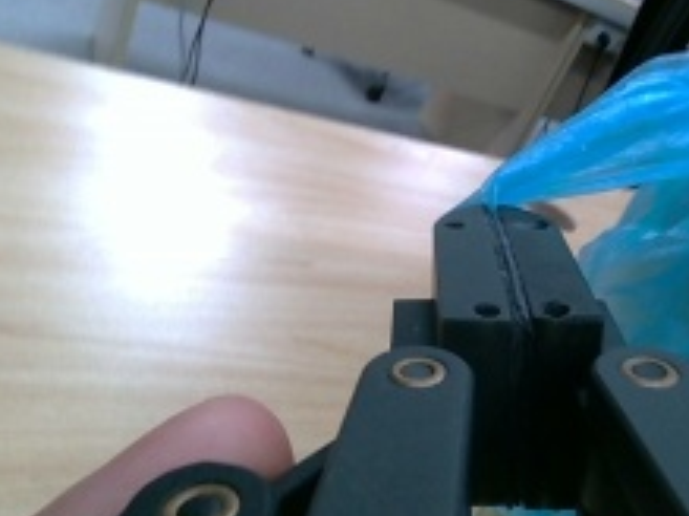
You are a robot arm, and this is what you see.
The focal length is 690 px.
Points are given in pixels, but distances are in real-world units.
Euclidean distance the spot at pixel 108,420 to the spot at pixel 479,80 ... 183 cm
point-to-point distance the spot at pixel 174,309–the spot at pixel 7,514 ... 11 cm
the spot at pixel 517,33 farther than the spot at pixel 108,420 by ... 161 cm
the spot at pixel 479,80 range from camera ... 192 cm
